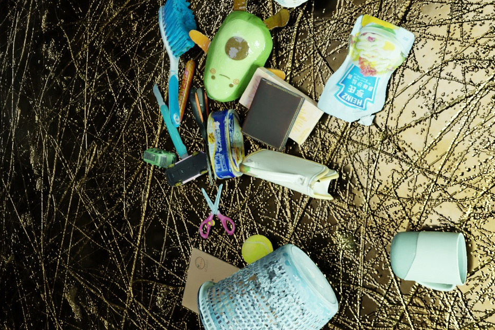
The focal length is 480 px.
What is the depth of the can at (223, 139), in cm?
103.8
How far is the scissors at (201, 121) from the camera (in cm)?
104.5
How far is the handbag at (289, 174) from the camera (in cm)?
90.2
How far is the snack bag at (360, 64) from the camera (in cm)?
87.9
